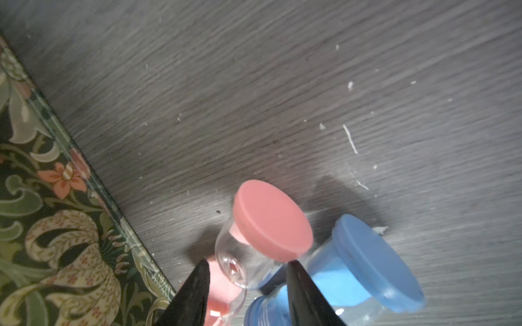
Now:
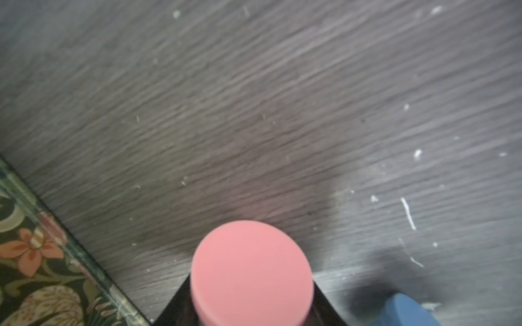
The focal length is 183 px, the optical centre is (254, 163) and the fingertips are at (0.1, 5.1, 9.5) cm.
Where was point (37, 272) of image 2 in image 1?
[66, 197]
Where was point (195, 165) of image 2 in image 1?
[187, 103]
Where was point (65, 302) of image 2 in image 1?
[85, 225]
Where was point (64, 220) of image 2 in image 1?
[89, 157]
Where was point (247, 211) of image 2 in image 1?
[227, 142]
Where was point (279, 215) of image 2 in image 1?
[251, 145]
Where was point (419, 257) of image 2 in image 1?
[364, 180]
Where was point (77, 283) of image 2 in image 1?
[95, 214]
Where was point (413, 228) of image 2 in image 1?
[356, 152]
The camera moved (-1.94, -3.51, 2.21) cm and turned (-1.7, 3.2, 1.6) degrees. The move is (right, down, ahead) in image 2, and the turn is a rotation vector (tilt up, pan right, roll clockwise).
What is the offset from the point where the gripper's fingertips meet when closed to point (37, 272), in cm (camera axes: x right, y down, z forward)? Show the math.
Match in image 1: (66, 197)
Lens distortion: small
With the camera's turn undone = (66, 197) rotated by (1.7, -3.2, -1.6) degrees = (46, 199)
Disparity in y = 199 − 272 = -73 px
Pixels from centre = 199 − 163 = 36 px
Depth = (focal length × move down − pixels from centre × move ahead) ÷ disparity = (183 × (-3.51) − 36 × 2.21) ÷ (-73) = (-642.33 − 79.56) ÷ (-73) = -721.89 ÷ (-73) = 9.9 cm
Right of the camera ≈ -11.8 cm
Down from the camera ≈ 5.5 cm
From the fingertips = (right, down, depth) − fingertips = (-11.8, 5.5, 9.9) − (0.1, 5.1, 9.5) = (-11.9, 0.4, 0.4) cm
Is that point where the fingertips would close? no
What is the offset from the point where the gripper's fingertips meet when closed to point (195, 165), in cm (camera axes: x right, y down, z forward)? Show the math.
Match in image 1: (187, 103)
Lens distortion: small
With the camera's turn undone = (187, 103) rotated by (1.7, -3.2, -1.6) degrees = (173, 98)
Disparity in y = 98 − 165 = -67 px
Pixels from centre = 98 − 163 = -65 px
Depth = (focal length × move down − pixels from centre × move ahead) ÷ disparity = (183 × (-3.51) − (-65) × 2.21) ÷ (-67) = (-642.33 − (-143.65)) ÷ (-67) = -498.68 ÷ (-67) = 7.4 cm
Right of the camera = (x − centre x) × depth ÷ focal length = (195 − 254) × 7.4 ÷ 183 = -2.4 cm
Down from the camera = (y − centre y) × depth ÷ focal length = (165 − 163) × 7.4 ÷ 183 = 0.1 cm
From the fingertips = (right, down, depth) − fingertips = (-2.4, 0.1, 7.4) − (0.1, 5.1, 9.5) = (-2.5, -5.0, -2.1) cm
Is that point where the fingertips would close? no
